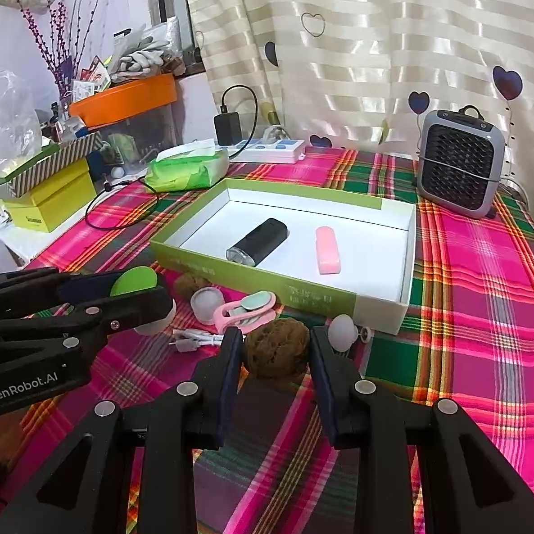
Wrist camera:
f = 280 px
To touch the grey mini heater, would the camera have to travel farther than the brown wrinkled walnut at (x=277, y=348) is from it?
Yes.
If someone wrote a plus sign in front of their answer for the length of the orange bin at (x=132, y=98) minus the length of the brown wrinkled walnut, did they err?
No.
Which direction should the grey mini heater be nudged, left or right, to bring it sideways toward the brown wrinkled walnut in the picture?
Left.
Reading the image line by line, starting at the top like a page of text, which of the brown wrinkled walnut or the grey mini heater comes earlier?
The grey mini heater.
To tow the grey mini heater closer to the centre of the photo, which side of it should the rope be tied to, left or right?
Left.
